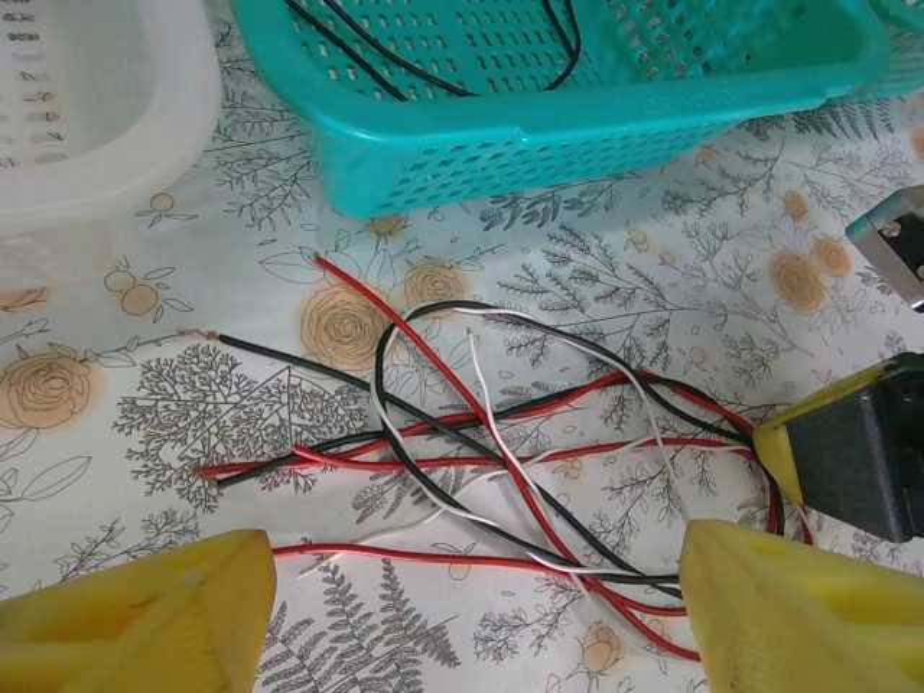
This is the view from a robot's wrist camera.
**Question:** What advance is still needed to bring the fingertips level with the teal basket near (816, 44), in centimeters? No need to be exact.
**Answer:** 21 centimeters.

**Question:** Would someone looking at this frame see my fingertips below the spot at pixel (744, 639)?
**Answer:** Nope.

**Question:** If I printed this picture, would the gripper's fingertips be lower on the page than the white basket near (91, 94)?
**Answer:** Yep.

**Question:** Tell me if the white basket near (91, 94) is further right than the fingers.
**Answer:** Nope.

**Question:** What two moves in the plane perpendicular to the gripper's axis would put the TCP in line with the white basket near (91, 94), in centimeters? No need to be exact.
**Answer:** 15 centimeters to the left and 7 centimeters up.

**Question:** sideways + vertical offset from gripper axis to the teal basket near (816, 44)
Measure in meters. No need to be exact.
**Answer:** 0.15 meters to the right and 0.09 meters up.

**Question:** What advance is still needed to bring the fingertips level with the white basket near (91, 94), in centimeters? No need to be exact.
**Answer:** 16 centimeters.

